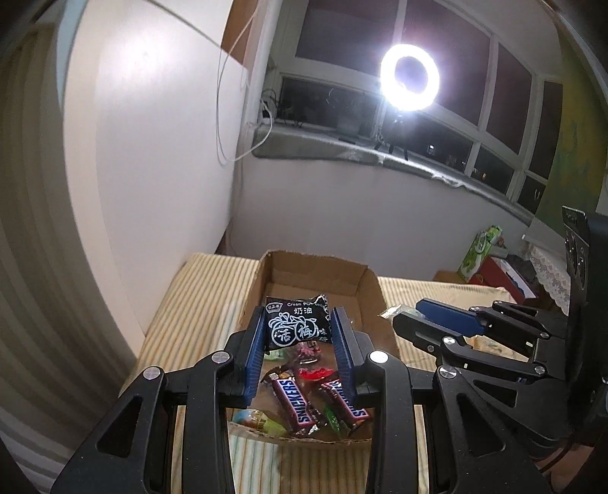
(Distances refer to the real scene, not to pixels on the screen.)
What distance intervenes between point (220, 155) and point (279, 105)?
0.97m

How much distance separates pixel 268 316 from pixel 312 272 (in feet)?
0.82

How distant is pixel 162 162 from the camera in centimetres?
24.3

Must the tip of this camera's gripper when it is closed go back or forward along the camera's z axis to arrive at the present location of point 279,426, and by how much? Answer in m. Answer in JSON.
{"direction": "forward", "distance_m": 0.035}

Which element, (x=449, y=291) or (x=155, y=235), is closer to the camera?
(x=155, y=235)

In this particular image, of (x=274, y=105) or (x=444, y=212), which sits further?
(x=274, y=105)

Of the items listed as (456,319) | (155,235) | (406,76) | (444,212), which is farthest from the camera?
(444,212)

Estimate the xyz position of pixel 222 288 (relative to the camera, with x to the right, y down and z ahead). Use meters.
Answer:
(-0.115, 0.053, 0.335)

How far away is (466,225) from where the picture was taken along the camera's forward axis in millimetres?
844

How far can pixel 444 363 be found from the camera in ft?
0.31

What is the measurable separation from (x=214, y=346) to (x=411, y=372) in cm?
24.1

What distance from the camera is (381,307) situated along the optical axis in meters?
0.28

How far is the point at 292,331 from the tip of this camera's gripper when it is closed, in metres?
0.03

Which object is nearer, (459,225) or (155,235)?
(155,235)

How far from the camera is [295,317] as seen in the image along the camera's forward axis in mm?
109

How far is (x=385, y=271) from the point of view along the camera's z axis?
3.172 ft

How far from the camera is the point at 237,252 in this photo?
34.59 inches

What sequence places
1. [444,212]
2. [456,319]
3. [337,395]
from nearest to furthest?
1. [456,319]
2. [337,395]
3. [444,212]

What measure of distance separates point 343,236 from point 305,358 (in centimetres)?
67.2

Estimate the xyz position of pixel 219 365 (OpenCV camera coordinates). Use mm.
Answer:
(-27, 39, 71)

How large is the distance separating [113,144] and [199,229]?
32.3cm

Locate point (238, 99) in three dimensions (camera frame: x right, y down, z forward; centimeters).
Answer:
(-16.1, -40.8, 51.2)

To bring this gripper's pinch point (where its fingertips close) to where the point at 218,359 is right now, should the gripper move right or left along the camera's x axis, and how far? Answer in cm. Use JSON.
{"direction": "left", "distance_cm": 2.9}

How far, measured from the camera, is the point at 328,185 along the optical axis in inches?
29.31

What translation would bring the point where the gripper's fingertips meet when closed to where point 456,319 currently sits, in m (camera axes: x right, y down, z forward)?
(0.110, 0.011, 0.001)

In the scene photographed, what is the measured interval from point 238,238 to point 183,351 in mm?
638

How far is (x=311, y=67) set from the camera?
3.423ft
